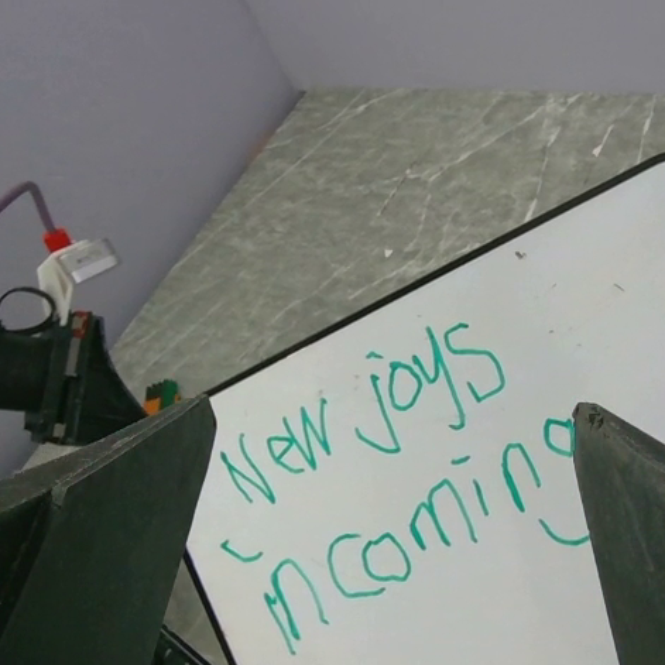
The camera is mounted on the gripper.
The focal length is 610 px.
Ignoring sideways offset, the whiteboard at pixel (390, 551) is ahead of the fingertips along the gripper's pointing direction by 7cm.
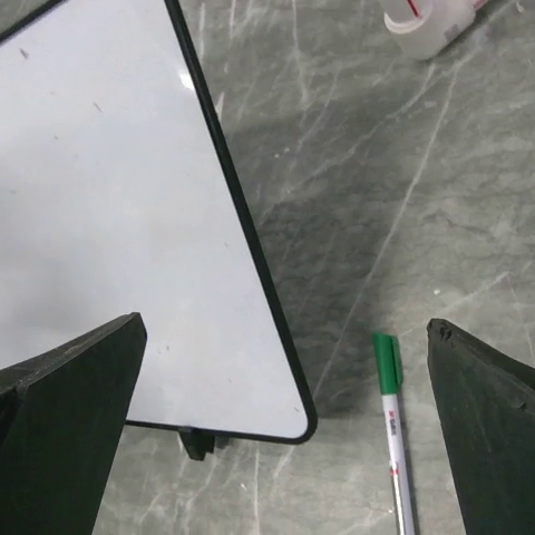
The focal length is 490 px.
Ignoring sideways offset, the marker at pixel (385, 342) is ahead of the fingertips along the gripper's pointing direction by 9cm.
